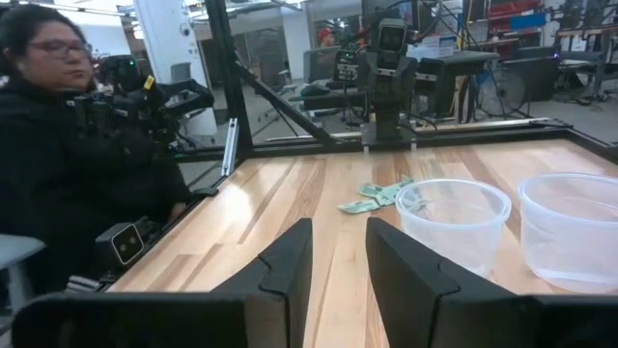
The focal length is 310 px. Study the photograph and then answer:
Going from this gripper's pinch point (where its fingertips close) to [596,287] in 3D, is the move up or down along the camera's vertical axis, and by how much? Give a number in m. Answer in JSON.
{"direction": "down", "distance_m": 0.086}

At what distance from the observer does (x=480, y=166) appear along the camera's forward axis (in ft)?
1.914

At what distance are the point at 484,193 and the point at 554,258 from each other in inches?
3.27

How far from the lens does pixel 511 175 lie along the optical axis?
53.7 cm

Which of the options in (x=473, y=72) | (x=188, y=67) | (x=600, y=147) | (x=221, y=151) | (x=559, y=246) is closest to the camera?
(x=559, y=246)

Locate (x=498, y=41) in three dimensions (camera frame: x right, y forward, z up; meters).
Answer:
(2.275, 3.748, 1.615)

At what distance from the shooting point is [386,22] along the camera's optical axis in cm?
52.7

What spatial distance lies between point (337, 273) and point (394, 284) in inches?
11.72

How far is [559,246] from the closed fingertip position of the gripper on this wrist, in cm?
27.9

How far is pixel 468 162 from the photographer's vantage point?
61.0 cm

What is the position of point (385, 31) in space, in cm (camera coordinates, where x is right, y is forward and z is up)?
(12.8, 52.8, 24.3)

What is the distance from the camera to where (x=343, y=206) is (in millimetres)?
506

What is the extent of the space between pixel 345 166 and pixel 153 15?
3334mm

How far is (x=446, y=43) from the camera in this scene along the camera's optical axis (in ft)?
4.099

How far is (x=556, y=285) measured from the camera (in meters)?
0.304

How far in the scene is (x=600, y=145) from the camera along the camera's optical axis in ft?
1.859

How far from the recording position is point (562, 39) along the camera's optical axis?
3.632 metres

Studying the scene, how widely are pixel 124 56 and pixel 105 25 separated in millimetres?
3724

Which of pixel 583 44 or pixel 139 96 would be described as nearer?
pixel 139 96

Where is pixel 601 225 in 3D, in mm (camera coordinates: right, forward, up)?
(234, 250, -40)

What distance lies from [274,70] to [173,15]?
122.1 centimetres

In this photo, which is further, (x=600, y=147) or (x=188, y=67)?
(x=188, y=67)

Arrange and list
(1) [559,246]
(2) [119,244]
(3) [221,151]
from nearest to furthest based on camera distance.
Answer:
1. (1) [559,246]
2. (2) [119,244]
3. (3) [221,151]

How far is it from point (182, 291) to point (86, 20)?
423.5cm

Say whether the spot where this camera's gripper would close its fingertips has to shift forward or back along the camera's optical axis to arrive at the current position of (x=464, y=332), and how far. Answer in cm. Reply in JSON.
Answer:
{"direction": "back", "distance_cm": 5.8}

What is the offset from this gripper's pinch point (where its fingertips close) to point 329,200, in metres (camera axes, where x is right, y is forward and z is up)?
(0.024, 0.427, -0.024)

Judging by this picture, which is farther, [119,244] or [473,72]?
[473,72]
